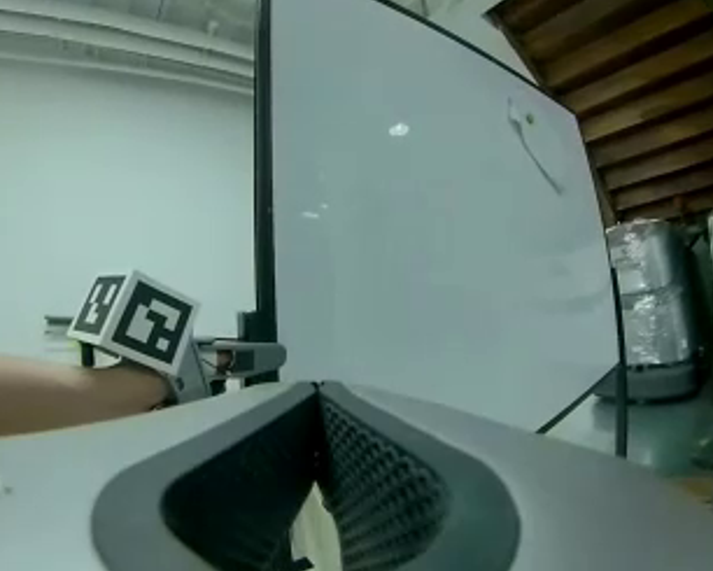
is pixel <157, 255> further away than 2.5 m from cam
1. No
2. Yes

1

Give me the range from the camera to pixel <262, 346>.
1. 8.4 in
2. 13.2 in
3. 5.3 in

2

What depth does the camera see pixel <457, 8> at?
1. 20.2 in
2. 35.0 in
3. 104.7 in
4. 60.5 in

4

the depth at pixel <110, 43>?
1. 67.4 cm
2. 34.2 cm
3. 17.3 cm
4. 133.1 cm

4

